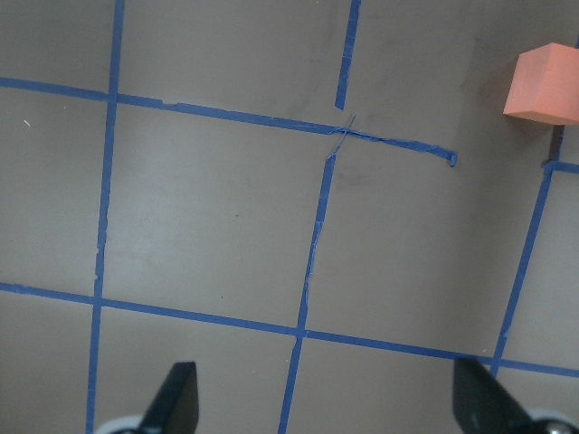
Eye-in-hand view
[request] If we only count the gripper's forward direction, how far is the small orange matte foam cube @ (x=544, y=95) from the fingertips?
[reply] 24.8 centimeters
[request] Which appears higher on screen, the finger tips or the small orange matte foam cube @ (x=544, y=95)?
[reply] the small orange matte foam cube @ (x=544, y=95)
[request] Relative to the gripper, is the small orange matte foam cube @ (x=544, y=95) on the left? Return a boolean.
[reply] false
